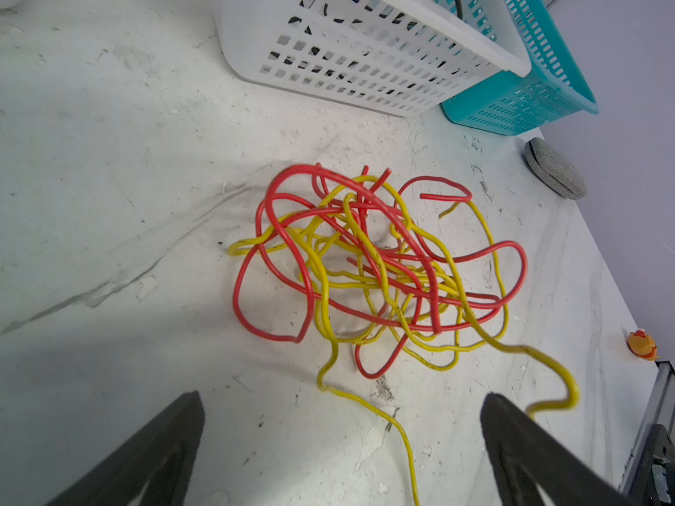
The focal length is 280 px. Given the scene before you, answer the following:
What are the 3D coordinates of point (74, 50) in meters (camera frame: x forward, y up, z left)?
(0.150, 0.098, 0.136)

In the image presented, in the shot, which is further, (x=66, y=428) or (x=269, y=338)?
(x=269, y=338)

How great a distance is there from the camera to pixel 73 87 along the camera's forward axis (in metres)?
0.144

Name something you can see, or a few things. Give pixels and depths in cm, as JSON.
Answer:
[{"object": "worktop", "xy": [79, 174], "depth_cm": 13.3}]

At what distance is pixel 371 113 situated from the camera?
0.271 meters

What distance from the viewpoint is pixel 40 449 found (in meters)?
0.101

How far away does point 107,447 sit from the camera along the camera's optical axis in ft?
0.360

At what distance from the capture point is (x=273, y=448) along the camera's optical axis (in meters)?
0.137

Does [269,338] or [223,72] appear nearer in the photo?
[269,338]

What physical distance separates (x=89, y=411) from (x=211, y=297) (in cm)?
5.8

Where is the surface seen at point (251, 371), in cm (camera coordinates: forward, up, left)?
(14.4, -5.5, 4.2)

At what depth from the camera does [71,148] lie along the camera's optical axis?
135 millimetres

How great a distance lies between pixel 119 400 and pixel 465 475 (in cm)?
20.6

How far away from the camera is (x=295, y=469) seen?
0.139 metres

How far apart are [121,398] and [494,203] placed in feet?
1.255

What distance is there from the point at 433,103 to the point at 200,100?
0.670 ft

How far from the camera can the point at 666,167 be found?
1.625ft

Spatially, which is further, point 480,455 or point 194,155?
point 480,455
